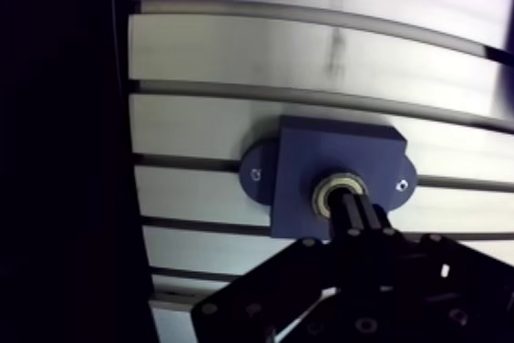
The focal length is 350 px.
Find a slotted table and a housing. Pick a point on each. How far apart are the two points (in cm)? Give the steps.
Slotted table: at (229, 56), depth ≈ 19.3 cm
Housing: at (305, 150), depth ≈ 19.7 cm
Difference across the image ≈ 7.1 cm
Depth difference = 19.7 - 19.3 = 0.4 cm
Straight-line distance = √(difference across the image² + depth difference²) = √(7.1² + 0.4²) = 7.1 cm
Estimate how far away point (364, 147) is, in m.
0.200
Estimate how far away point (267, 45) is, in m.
0.192
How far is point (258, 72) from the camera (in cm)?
19.9
